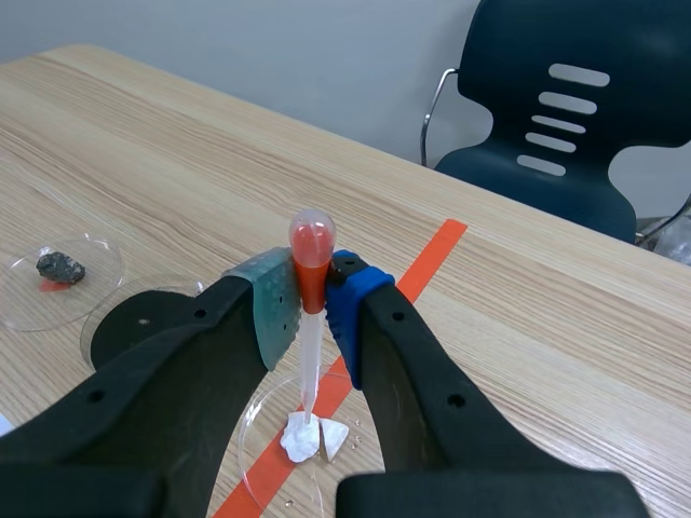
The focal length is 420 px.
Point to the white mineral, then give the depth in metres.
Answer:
(308, 438), 0.234 metres

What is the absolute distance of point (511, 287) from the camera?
336 mm

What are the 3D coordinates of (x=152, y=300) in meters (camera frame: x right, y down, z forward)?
(-0.148, 0.033, 0.312)

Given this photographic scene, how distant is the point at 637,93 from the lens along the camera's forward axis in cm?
72.8

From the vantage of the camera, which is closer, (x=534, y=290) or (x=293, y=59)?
(x=534, y=290)

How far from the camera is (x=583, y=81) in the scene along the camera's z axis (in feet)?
2.553

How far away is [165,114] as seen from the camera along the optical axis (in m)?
0.508

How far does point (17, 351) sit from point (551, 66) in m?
0.879

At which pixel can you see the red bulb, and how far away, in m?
(310, 240), 0.107 m

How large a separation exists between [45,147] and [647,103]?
90.3cm

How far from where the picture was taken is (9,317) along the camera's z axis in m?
0.298

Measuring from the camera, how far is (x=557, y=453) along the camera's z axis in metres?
0.248

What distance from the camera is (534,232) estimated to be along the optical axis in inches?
15.08

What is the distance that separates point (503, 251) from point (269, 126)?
0.303m

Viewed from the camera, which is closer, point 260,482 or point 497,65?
point 260,482

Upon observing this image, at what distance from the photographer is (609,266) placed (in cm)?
35.7

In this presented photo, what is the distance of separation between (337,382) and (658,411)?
0.208 metres

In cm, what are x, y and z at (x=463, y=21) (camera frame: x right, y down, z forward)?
(23.5, -49.6, 88.0)

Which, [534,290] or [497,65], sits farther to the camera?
[497,65]

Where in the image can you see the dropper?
[308,335]
